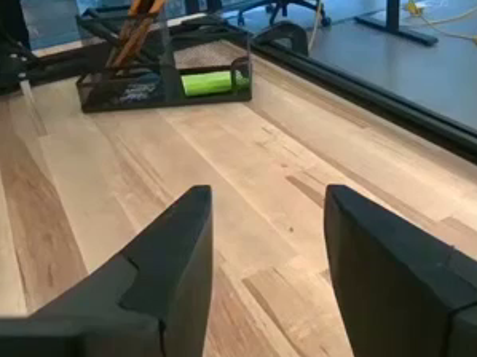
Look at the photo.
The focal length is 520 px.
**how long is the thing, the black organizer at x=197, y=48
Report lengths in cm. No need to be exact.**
roughly 22 cm

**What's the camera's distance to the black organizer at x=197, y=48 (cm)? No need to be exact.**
roughly 76 cm

